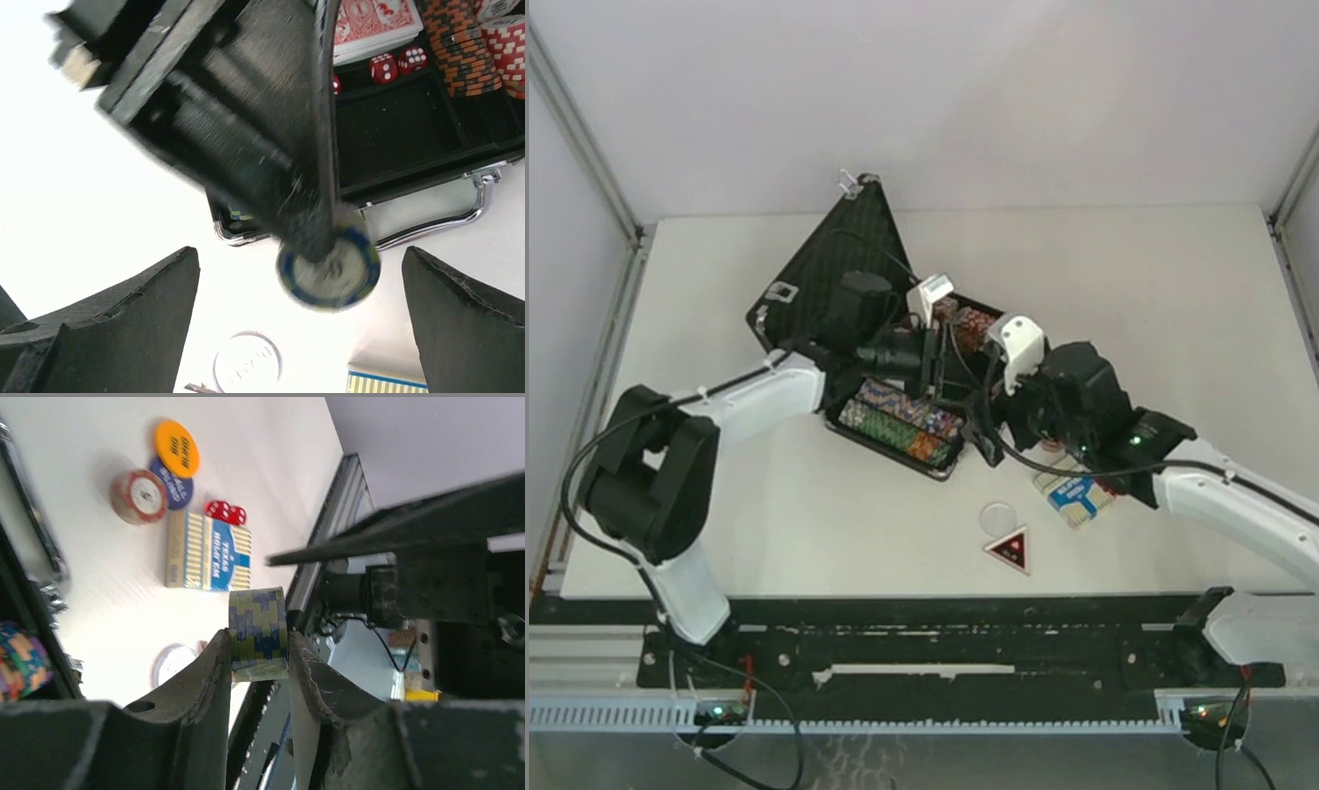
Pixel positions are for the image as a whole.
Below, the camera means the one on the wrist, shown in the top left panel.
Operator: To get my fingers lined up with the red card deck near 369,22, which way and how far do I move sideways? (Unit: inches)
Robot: 2.1 in right
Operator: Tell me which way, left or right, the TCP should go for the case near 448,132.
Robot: Right
